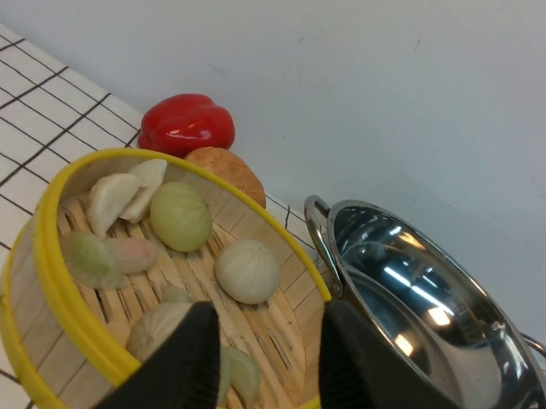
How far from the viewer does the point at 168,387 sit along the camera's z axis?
0.256 feet

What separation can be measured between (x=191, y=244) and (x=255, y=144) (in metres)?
0.238

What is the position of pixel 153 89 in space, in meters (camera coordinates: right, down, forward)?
(-0.129, -0.124, 0.554)

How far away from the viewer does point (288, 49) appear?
0.533 metres

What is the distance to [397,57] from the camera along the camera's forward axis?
21.18 inches

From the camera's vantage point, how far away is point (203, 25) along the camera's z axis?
0.520m

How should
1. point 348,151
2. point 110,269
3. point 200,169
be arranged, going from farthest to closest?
point 348,151, point 200,169, point 110,269

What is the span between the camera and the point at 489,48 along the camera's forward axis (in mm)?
534

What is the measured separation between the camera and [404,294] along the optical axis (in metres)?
0.606

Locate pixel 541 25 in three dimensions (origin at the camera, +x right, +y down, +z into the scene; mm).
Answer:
(268, -178, 523)

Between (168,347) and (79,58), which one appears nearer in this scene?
(168,347)

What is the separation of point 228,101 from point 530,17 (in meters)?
0.315

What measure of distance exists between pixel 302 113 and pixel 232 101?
0.258 ft

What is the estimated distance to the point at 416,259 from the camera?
1.982 ft

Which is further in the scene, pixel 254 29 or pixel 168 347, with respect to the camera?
pixel 254 29

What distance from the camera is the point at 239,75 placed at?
547 mm

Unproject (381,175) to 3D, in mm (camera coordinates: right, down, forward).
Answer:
(129, -34, 611)

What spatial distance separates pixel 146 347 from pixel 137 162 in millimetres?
160

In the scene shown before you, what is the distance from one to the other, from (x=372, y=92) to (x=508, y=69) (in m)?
0.140

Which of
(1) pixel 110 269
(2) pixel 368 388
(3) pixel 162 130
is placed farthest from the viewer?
(3) pixel 162 130

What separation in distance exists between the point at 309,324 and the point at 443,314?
269mm

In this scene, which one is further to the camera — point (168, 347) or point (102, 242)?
point (102, 242)

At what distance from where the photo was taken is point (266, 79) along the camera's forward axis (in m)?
0.549
